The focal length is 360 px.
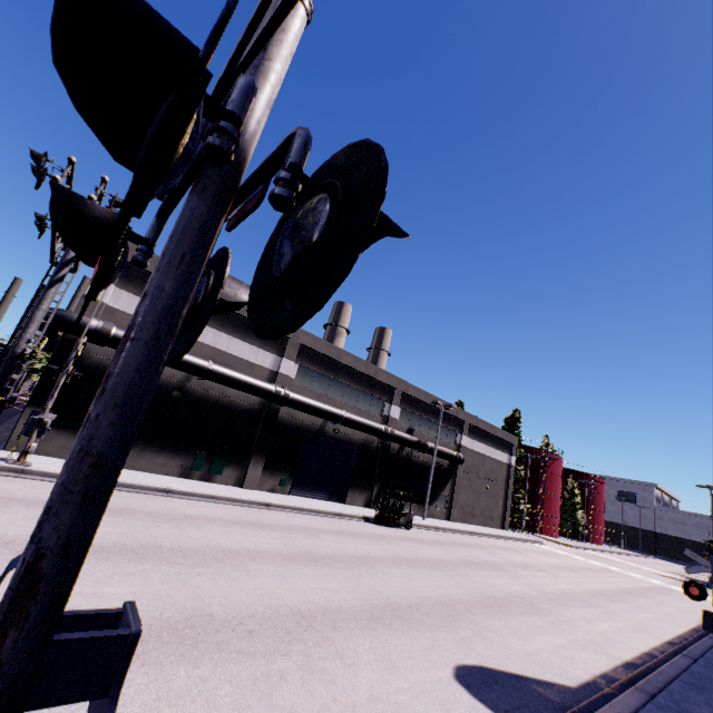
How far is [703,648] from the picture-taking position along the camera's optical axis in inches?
434

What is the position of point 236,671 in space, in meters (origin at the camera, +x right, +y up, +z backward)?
(-1.67, -4.38, -4.96)

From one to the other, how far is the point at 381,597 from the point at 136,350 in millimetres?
10322

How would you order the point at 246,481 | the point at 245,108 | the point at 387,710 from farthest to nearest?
1. the point at 246,481
2. the point at 387,710
3. the point at 245,108

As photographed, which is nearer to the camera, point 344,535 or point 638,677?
point 638,677

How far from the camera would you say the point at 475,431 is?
128 ft

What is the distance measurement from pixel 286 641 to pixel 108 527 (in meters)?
6.46

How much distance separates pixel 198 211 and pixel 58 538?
1.31 meters

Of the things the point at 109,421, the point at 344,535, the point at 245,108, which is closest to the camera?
the point at 245,108

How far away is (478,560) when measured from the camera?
1844 cm

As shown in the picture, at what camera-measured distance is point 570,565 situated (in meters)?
26.2

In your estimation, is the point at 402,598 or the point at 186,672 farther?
the point at 402,598

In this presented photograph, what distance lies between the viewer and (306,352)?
83.6 ft

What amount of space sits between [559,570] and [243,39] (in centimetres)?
2832

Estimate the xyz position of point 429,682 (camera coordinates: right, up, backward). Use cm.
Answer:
(120, -538, -588)

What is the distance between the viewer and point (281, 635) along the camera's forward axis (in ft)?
20.3

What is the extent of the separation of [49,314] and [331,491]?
64.7 feet

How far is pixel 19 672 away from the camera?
42.7 inches

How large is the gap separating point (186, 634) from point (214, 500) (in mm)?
11945

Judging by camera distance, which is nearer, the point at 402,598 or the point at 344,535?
the point at 402,598

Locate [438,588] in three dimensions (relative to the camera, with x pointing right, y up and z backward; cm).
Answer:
(264, -749, -1149)

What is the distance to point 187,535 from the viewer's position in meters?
10.6

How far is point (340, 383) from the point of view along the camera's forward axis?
89.9 feet
